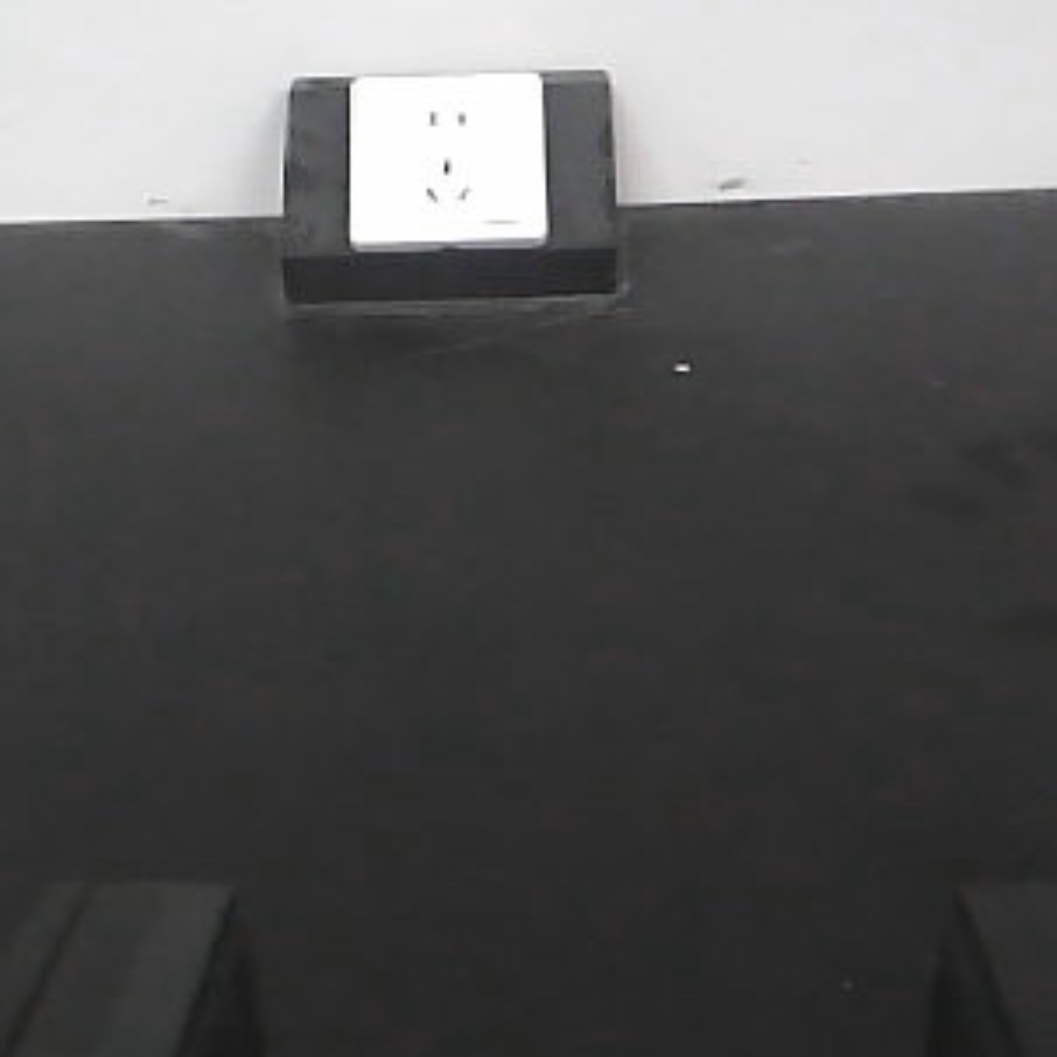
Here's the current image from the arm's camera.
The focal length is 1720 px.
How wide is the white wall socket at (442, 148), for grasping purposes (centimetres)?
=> approximately 8.4 cm
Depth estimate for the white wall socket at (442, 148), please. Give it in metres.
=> approximately 0.755 m
